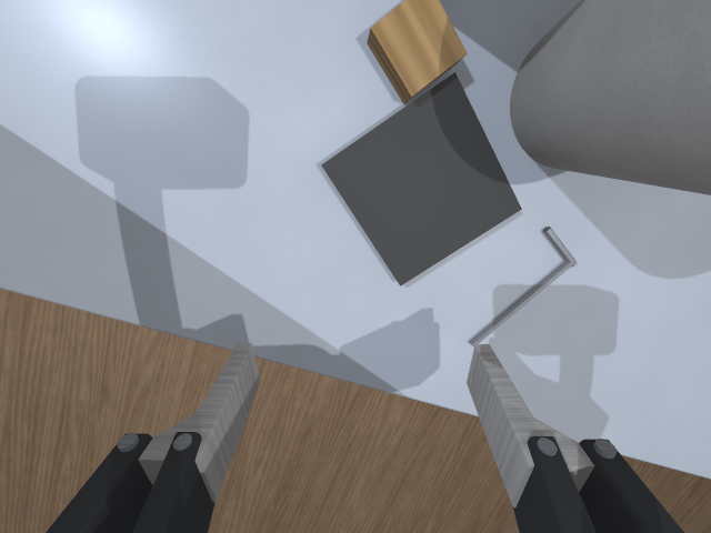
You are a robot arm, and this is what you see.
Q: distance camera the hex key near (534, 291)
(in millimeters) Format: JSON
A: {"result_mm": 153}
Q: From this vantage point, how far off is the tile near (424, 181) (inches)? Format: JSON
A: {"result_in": 5.2}
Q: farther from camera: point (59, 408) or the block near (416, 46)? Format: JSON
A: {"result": "point (59, 408)"}
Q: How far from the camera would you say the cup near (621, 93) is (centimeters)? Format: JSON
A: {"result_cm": 7.4}
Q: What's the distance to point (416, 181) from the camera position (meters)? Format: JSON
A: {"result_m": 0.131}
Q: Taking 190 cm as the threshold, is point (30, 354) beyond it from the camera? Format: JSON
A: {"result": false}
